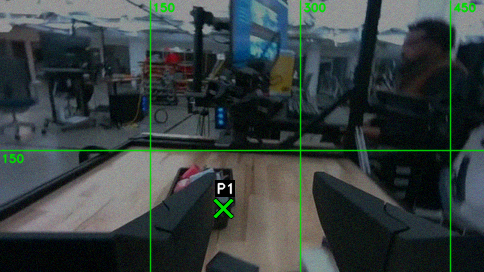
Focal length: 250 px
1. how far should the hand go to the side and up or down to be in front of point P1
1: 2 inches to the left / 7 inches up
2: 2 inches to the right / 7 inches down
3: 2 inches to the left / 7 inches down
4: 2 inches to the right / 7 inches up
3
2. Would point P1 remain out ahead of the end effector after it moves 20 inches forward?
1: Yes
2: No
2
